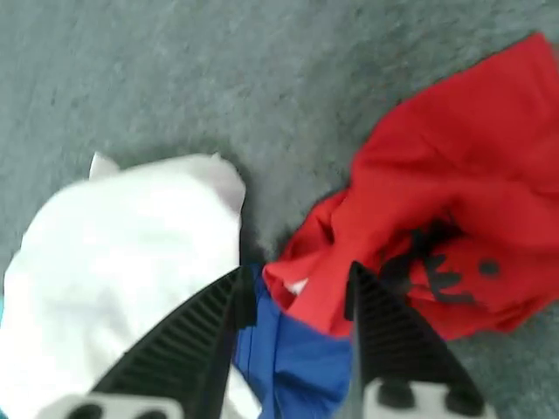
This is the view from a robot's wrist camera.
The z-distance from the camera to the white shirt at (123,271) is 247 mm.
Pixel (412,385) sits 78 mm from the camera.
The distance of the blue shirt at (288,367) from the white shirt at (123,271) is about 126 mm.
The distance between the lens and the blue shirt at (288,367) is 267 mm.
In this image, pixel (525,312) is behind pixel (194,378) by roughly 156 mm.
